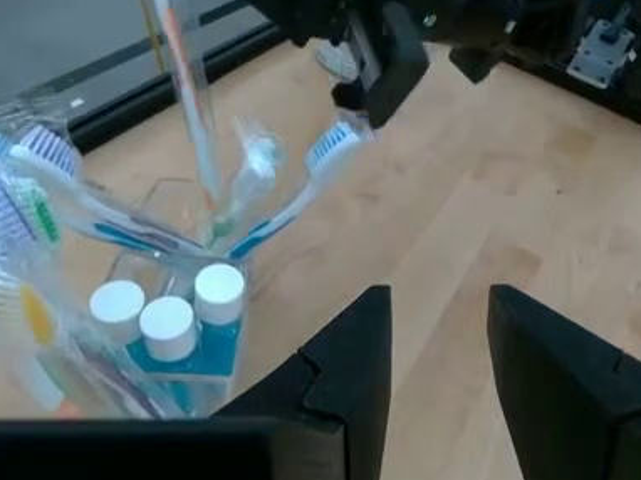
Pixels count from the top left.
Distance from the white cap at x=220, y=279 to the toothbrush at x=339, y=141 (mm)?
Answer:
approx. 87 mm
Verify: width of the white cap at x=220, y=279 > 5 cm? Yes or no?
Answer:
no
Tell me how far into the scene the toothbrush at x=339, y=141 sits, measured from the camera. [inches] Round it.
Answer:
approx. 9 in
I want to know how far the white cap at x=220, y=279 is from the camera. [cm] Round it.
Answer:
approx. 25 cm
